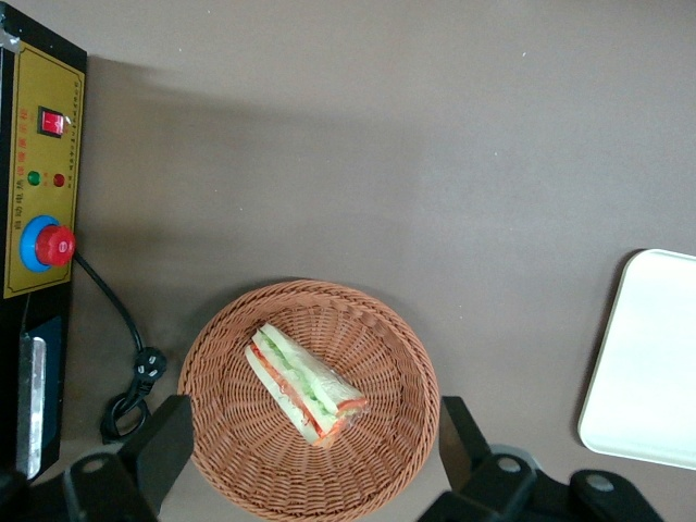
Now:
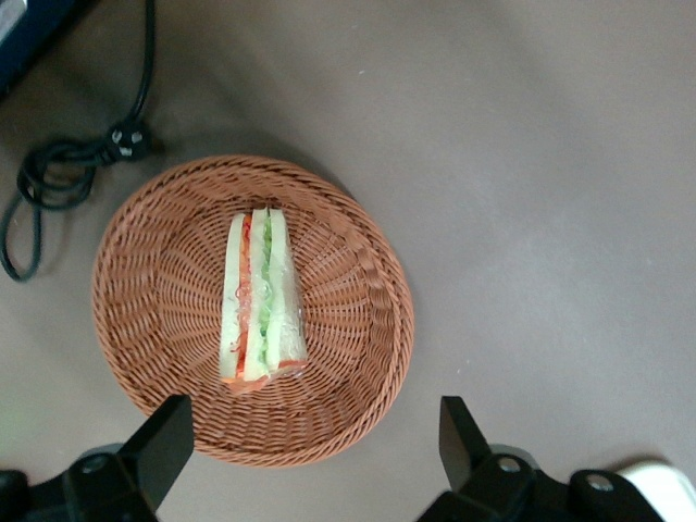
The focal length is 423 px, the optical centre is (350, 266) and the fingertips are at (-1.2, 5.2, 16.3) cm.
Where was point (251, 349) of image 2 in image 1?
[315, 413]
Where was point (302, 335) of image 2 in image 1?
[345, 384]
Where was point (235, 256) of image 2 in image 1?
[263, 372]
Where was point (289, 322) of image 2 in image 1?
[325, 379]
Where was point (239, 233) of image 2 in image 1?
[255, 357]
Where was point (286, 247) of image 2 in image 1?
[288, 341]
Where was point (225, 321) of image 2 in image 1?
[287, 411]
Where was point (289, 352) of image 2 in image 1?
[340, 396]
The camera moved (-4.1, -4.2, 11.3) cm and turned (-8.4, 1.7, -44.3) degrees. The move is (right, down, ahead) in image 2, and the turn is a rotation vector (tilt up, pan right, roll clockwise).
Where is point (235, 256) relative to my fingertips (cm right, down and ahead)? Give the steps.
In image 1: (263, 372)
Lens distortion: small
Corrected for the turn = (263, 372) rotated by (8.4, -1.7, 44.3) degrees = (226, 220)
Shift in y = 220 - 256 = -36 px
Pixels from centre = 220 - 266 = -46 px
Depth = (focal length * move down - pixels from centre * move ahead) / shift = (423 * (-4.2) - (-46) * 11.3) / (-36) = (-1776.6 - (-519.8)) / (-36) = -1256.8 / (-36) = 34.9 cm
Right of the camera = (x - centre x) * depth / focal length = (235 - 350) * 34.9 / 423 = -9.5 cm
Down from the camera = (y - centre y) * depth / focal length = (256 - 266) * 34.9 / 423 = -0.8 cm
Offset = (right, down, depth) - fingertips = (-9.5, -0.8, 34.9) - (-1.2, 5.2, 16.3) = (-8.3, -6.0, 18.6) cm
Between the fingers? no
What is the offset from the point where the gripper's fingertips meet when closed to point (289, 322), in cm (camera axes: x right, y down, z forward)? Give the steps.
In image 1: (325, 379)
Lens distortion: small
Corrected for the turn = (325, 379) rotated by (8.4, -1.7, 44.3) degrees = (266, 268)
Shift in y = 268 - 322 = -54 px
Pixels from centre = 268 - 266 = 2 px
Depth = (focal length * move down - pixels from centre * move ahead) / shift = (423 * (-4.2) - 2 * 11.3) / (-54) = (-1776.6 - 22.6) / (-54) = -1799.2 / (-54) = 33.3 cm
Right of the camera = (x - centre x) * depth / focal length = (289 - 350) * 33.3 / 423 = -4.8 cm
Down from the camera = (y - centre y) * depth / focal length = (322 - 266) * 33.3 / 423 = 4.4 cm
Offset = (right, down, depth) - fingertips = (-4.8, 4.4, 33.3) - (-1.2, 5.2, 16.3) = (-3.6, -0.8, 17.0) cm
Between the fingers? no
